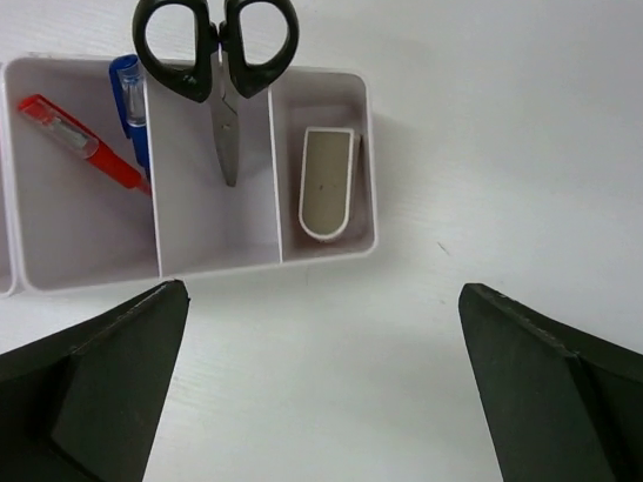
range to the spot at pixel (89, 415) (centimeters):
9.2
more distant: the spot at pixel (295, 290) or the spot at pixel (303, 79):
spot at pixel (295, 290)
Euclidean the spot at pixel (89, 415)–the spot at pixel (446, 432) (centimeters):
28.0
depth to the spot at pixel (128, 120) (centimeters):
20.7
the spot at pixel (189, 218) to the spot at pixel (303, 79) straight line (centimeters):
9.0
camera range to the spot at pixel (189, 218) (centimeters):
22.9
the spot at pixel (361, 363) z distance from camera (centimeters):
31.8
